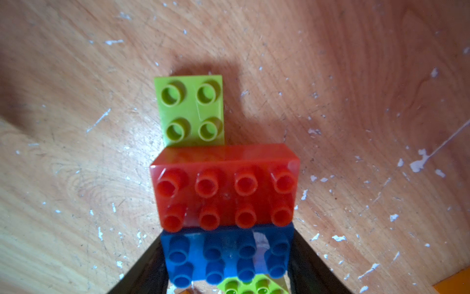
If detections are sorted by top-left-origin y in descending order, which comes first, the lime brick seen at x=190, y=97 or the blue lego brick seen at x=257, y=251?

the blue lego brick

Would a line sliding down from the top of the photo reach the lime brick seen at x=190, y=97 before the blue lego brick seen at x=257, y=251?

yes

